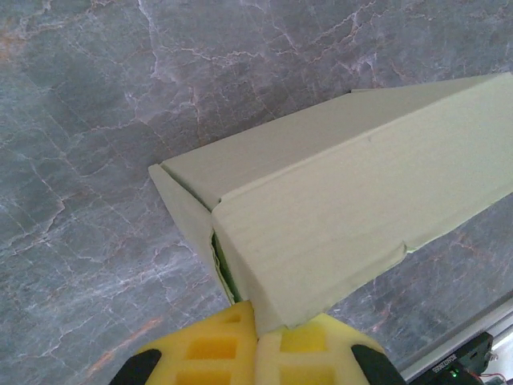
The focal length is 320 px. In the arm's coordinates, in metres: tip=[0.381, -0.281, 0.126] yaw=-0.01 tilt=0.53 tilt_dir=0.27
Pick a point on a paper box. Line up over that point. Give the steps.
Paper box: at (300, 206)
Spot straight below the gripper: (232, 282)
Gap right in the image ≈ 0.015 m
Gap up in the image ≈ 0.030 m
Image right, in the arm's axes = (cos(yaw), sin(yaw)) = (cos(-0.01), sin(-0.01)) = (1.000, -0.010)
Image up, in the arm's axes = (-sin(yaw), cos(yaw)) = (0.010, 1.000)
Move = gap right × image right + gap up × image up = 0.015 × (1.000, -0.010) + 0.030 × (0.010, 1.000) = (0.015, 0.030) m
Goal = tip + move = (0.381, -0.281) + (0.015, 0.030) = (0.396, -0.251) m
Distance to move = √(0.015² + 0.030²) = 0.034 m
Lined up already (within 0.02 m)? 0.034 ≥ 0.02, so no
